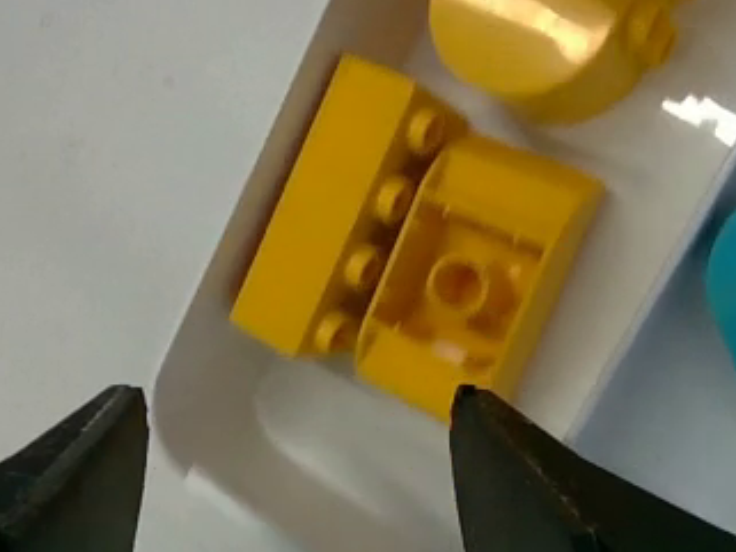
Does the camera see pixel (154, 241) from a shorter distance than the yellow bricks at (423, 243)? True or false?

False.

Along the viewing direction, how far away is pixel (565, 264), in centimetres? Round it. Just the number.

19

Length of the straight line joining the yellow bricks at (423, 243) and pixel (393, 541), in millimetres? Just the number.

74

